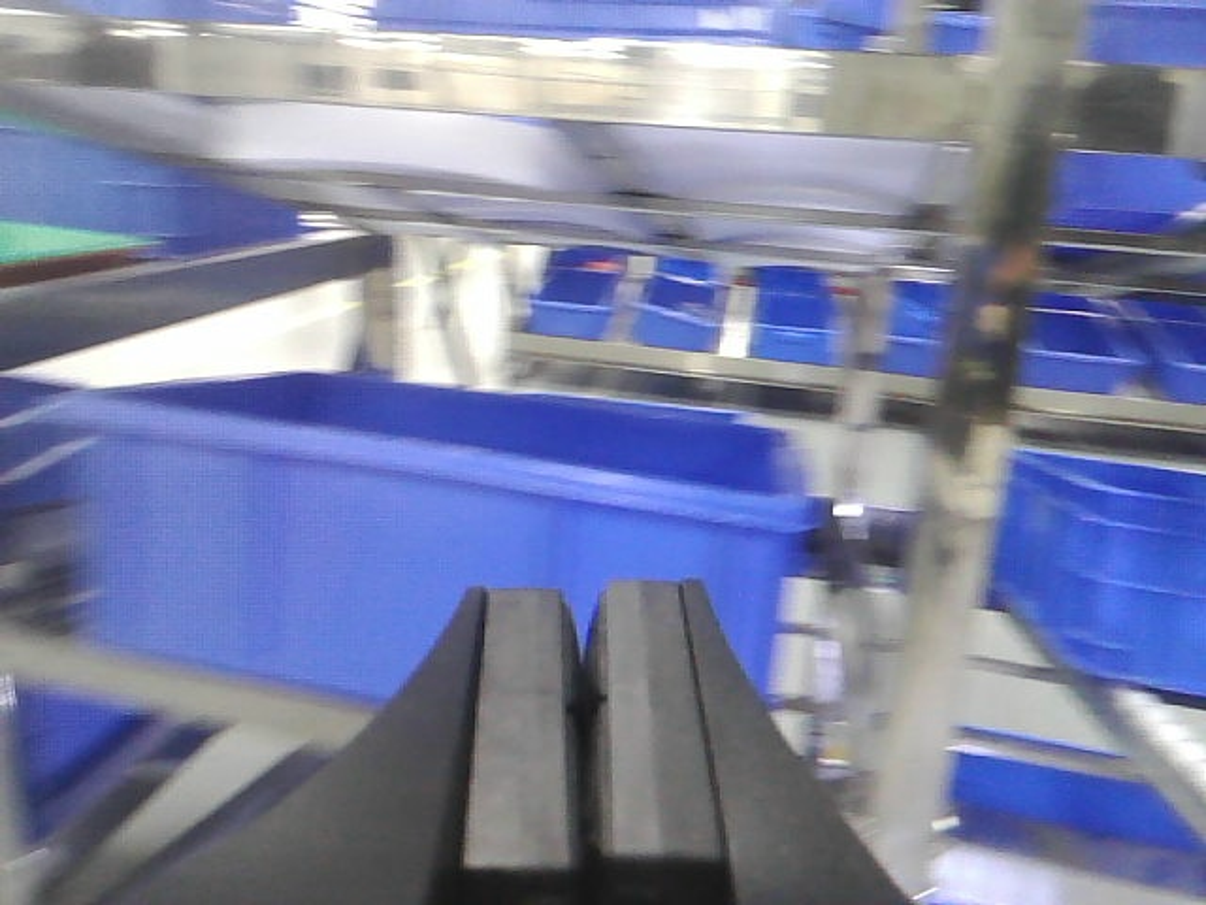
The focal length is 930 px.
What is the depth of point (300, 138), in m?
0.62
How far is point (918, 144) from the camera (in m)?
0.44
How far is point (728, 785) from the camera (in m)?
0.08
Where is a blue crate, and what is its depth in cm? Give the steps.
Pixel: (291, 526)
Edges: (90, 505), (778, 585)
Apparent size = √((778 − 90)² + (585 − 505)²) = 693 px
Actual size ≈ 43.1 cm
Depth = focal length × actual size / apparent size = 930 × 43.1 / 693 = 57.8 cm
